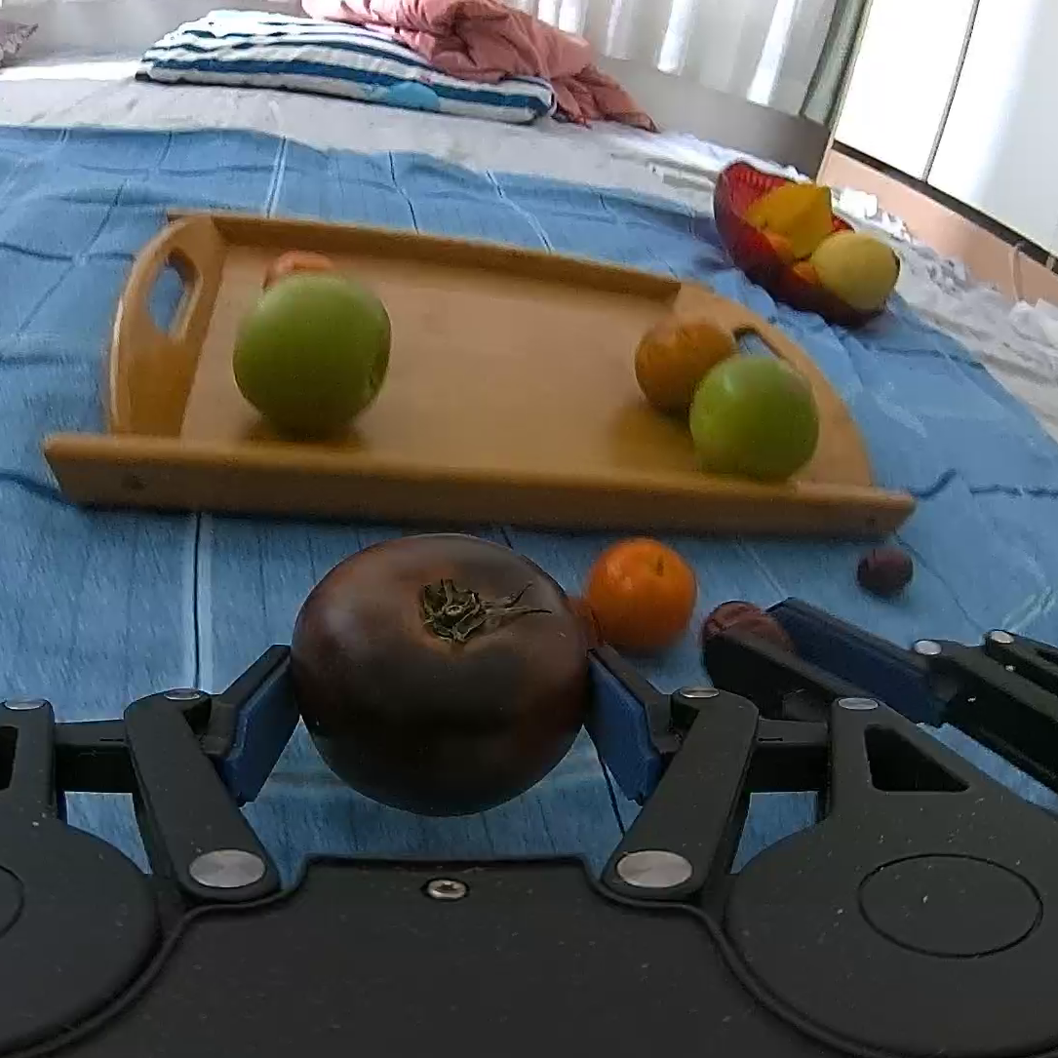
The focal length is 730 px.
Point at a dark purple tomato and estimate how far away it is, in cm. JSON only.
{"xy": [440, 673], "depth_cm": 12.3}
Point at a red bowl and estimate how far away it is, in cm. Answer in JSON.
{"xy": [771, 258], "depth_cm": 58.9}
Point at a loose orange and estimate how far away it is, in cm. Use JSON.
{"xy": [642, 595], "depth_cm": 21.9}
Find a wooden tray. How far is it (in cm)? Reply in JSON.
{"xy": [508, 356], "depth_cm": 36.3}
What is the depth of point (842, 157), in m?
1.532
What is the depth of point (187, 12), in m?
1.323
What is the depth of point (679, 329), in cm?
33.0
